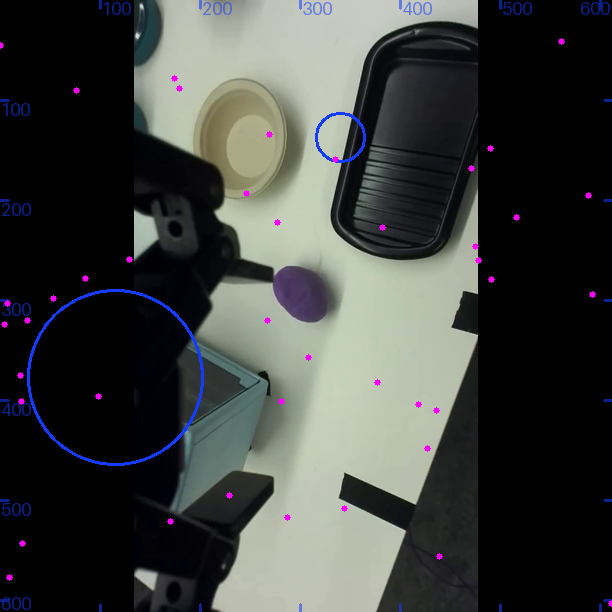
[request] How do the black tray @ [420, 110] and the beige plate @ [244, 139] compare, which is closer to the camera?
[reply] The black tray.
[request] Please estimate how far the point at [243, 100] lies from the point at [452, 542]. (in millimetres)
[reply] Approx. 1525 mm.
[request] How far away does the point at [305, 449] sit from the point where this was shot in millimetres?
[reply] Approx. 575 mm.
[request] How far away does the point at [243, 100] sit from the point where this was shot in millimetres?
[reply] Approx. 496 mm.
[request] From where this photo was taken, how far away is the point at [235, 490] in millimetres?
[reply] Approx. 143 mm.
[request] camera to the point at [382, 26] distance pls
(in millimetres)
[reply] Approx. 423 mm.
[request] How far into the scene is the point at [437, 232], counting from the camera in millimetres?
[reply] Approx. 425 mm.
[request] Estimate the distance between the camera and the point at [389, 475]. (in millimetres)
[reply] Approx. 518 mm.
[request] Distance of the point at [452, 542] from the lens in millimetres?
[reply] Approx. 1280 mm.
